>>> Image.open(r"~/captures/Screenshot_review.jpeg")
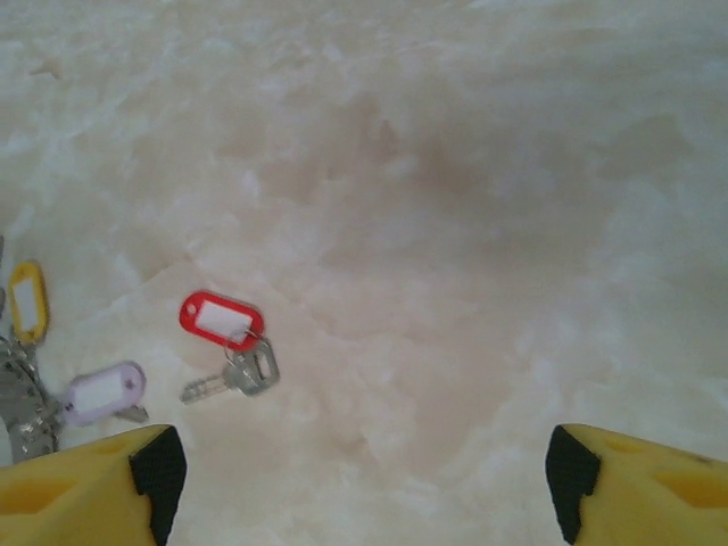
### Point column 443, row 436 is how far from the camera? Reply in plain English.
I'd estimate 187 mm.

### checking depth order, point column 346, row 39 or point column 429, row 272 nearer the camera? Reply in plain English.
Point column 429, row 272 is the nearer one.

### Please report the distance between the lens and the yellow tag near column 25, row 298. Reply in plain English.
It's roughly 260 mm from the lens.

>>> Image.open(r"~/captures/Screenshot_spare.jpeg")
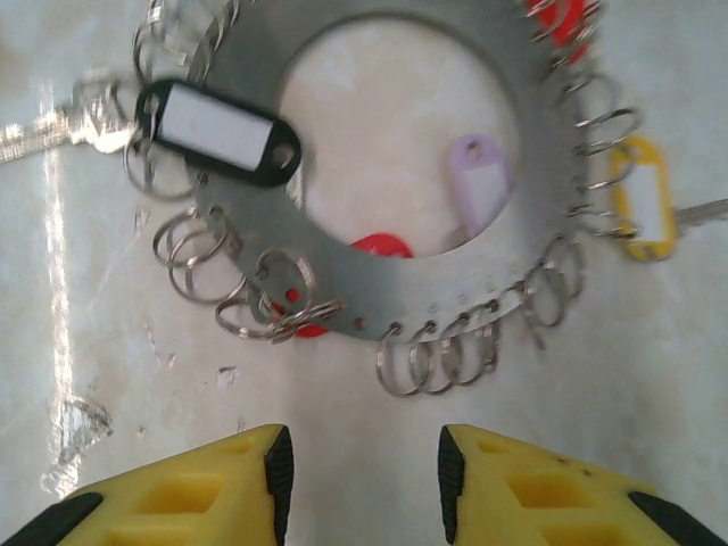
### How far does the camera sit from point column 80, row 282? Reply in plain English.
It's about 131 mm away.

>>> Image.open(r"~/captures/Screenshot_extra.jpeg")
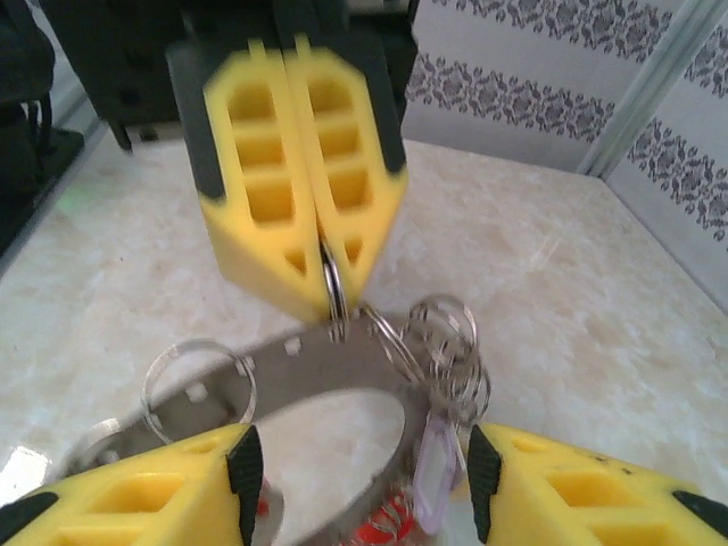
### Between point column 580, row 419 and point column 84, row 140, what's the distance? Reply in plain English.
I'd say 528 mm.

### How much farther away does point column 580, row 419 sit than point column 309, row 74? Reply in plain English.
About 238 mm.

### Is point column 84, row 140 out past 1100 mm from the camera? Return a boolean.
false

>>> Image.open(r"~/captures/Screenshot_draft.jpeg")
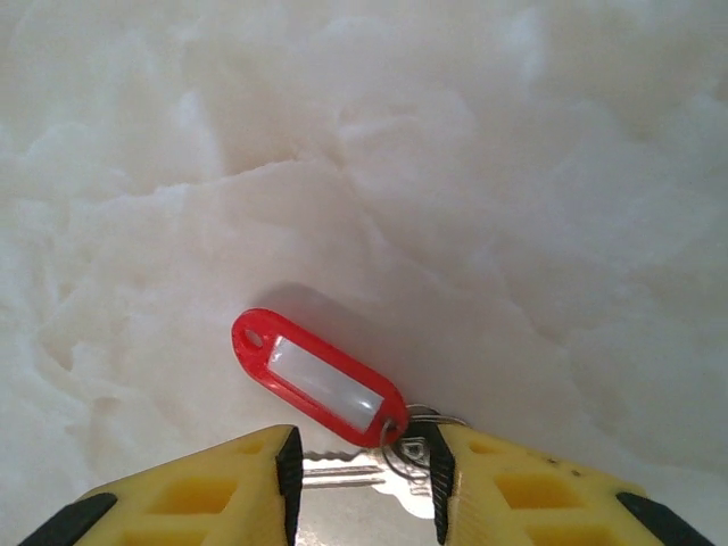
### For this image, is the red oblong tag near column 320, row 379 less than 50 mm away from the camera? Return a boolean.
false

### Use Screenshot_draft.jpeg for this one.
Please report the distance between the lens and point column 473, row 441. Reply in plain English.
Roughly 81 mm from the viewpoint.

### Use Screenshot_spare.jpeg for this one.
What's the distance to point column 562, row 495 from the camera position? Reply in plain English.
69 mm from the camera.

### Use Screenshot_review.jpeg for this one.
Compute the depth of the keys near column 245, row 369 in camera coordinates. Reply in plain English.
I'd estimate 216 mm.

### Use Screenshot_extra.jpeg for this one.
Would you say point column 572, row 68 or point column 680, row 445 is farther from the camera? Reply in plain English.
It would be point column 572, row 68.

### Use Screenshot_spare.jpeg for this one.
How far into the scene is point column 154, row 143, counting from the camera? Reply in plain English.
Point column 154, row 143 sits about 130 mm away.

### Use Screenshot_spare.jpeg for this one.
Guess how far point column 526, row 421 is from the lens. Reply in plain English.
Approximately 154 mm.

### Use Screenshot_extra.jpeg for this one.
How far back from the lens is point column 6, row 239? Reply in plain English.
Roughly 325 mm from the viewpoint.

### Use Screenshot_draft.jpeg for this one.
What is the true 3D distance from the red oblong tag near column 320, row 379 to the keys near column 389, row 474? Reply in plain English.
Around 30 mm, point to point.

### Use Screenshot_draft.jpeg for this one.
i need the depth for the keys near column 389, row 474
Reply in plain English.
111 mm or so.

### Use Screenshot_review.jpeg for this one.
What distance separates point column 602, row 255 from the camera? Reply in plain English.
Roughly 185 mm.

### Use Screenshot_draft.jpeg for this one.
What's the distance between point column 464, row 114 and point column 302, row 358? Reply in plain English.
71 mm

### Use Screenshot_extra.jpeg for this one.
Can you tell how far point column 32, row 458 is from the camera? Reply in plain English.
232 mm, roughly.

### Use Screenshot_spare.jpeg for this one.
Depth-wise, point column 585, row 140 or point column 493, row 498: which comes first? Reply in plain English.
Point column 493, row 498, it seems.

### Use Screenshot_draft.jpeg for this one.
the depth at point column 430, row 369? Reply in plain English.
109 mm from the camera.

